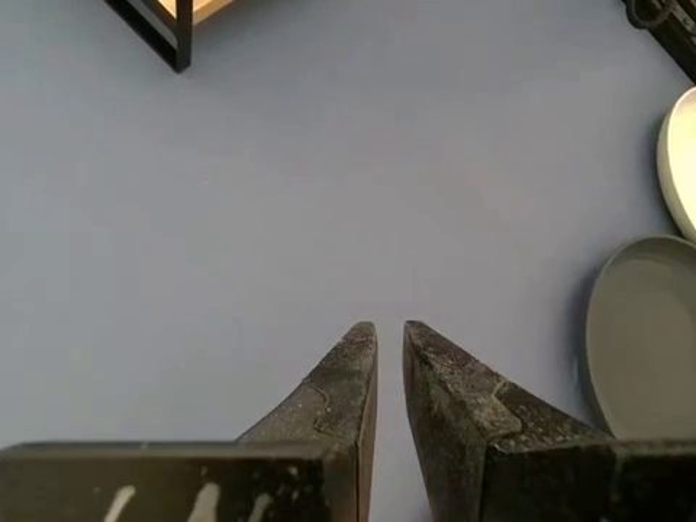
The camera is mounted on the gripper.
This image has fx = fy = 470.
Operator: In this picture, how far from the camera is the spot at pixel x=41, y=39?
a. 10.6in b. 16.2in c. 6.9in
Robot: a.
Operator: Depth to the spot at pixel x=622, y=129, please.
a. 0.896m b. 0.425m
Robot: b.
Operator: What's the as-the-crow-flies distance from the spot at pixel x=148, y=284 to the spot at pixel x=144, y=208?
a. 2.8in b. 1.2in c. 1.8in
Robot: c.
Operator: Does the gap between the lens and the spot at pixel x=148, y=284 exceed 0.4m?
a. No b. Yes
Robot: a.
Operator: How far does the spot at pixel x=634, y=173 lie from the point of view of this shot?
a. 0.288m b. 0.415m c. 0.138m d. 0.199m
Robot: b.
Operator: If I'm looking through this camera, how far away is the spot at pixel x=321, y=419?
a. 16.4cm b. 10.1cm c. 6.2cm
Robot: c.
